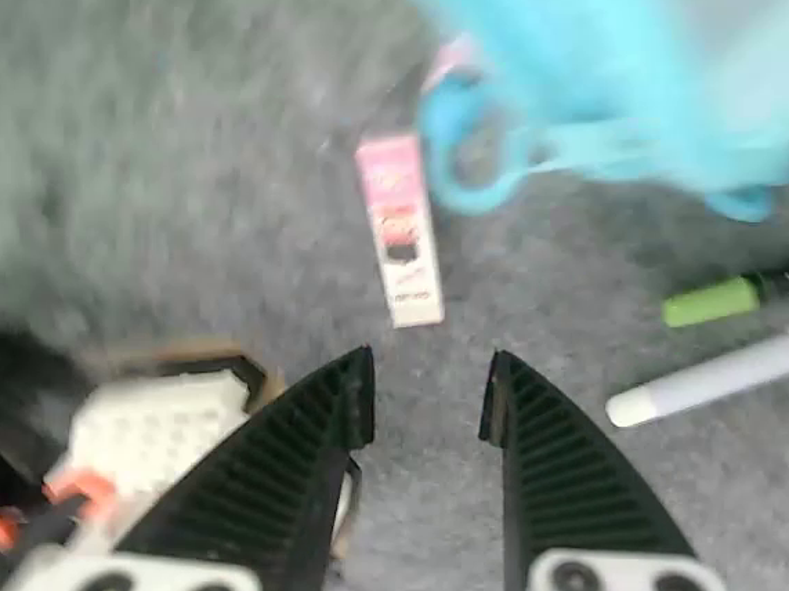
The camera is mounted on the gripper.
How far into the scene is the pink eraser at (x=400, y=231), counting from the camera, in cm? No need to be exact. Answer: 18 cm
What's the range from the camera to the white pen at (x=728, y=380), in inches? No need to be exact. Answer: 8 in
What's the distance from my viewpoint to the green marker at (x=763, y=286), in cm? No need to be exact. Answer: 19 cm
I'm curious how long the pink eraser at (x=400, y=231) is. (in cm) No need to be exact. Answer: 6 cm
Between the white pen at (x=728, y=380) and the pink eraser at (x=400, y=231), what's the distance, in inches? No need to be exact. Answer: 5 in
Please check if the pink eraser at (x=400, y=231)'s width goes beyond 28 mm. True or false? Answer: false
